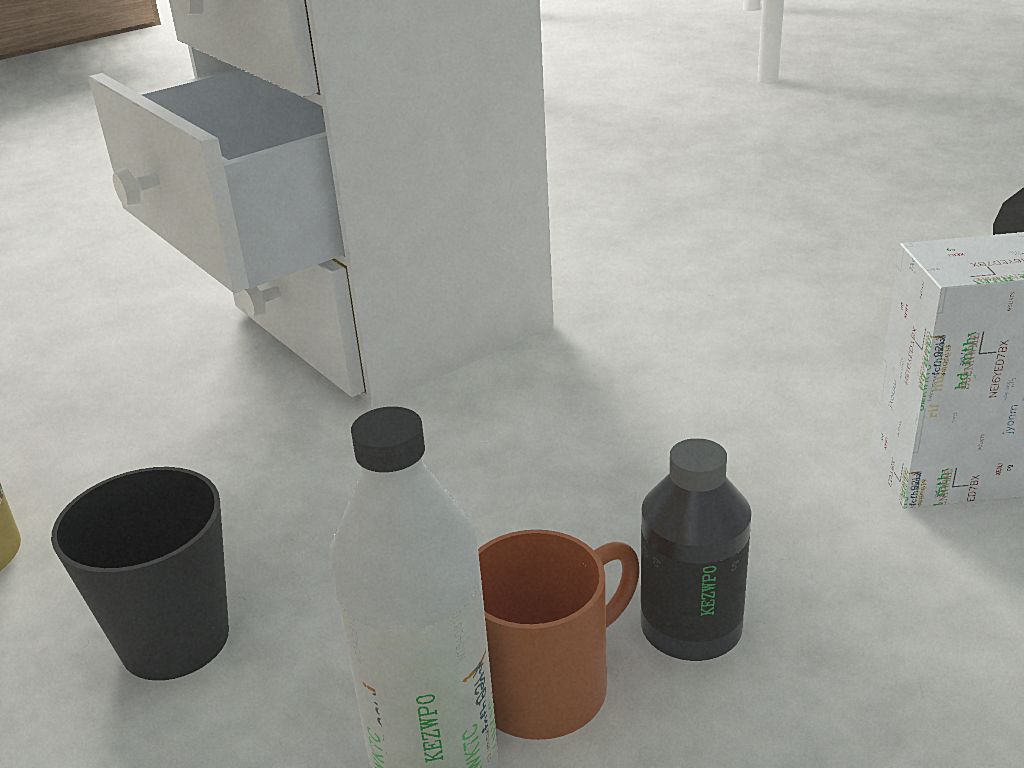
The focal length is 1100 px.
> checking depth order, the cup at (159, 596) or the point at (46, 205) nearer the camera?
The cup at (159, 596).
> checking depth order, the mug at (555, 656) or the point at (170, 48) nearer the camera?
The mug at (555, 656).
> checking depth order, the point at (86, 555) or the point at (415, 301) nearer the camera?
The point at (86, 555).
